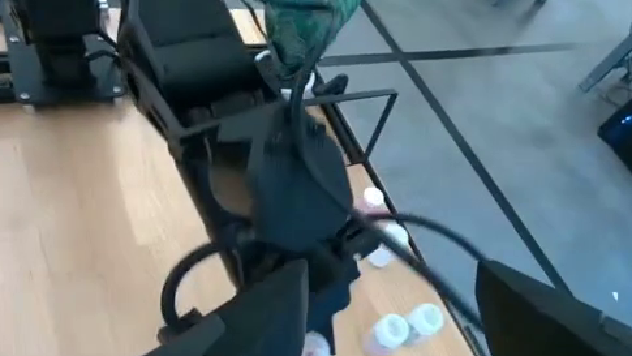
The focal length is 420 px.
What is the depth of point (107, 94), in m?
0.583
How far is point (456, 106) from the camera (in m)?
2.427
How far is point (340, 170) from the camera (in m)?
0.243
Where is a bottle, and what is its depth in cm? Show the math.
Pixel: (386, 337)
Opposite edges: (374, 325), (398, 348)
Size in pixels = sqrt((398 - 374)^2 + (348 - 325)^2) = 33 px
Real size: about 3.4 cm
Depth = focal length * real size / size in pixels = 420 * 3.4 / 33 = 43.3 cm
